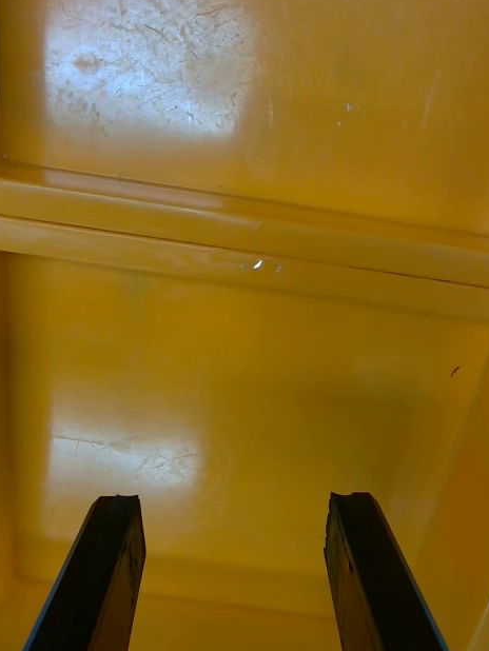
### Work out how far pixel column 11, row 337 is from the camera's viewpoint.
25.7 cm

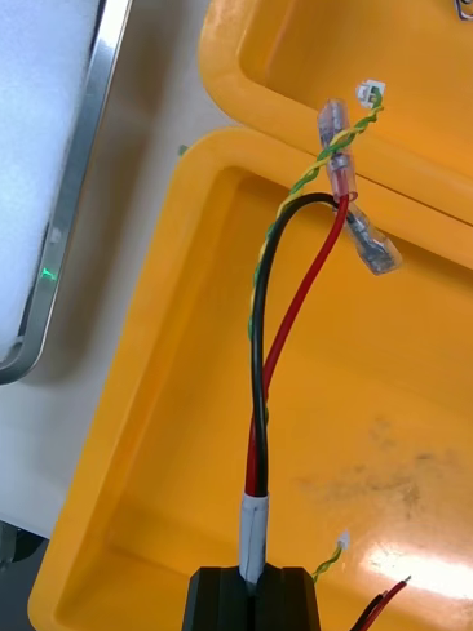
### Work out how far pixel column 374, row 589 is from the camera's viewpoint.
32.9 cm

